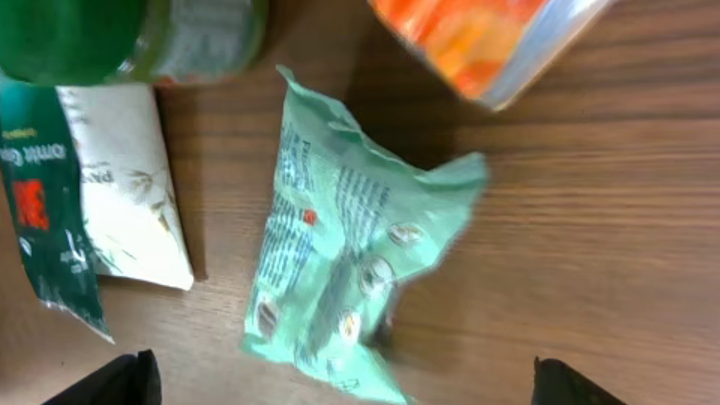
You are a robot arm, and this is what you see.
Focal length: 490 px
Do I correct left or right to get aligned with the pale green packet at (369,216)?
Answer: right
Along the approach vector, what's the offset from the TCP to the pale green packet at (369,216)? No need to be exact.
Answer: 6 centimetres
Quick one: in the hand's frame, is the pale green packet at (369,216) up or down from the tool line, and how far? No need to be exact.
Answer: up by 1 centimetre
